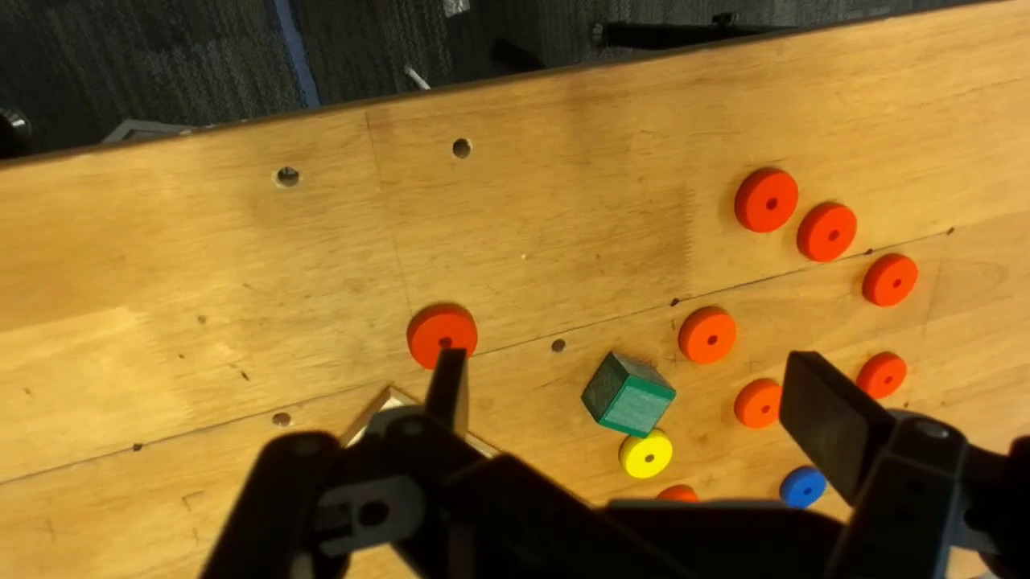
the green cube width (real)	5 cm
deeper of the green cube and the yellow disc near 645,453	the yellow disc
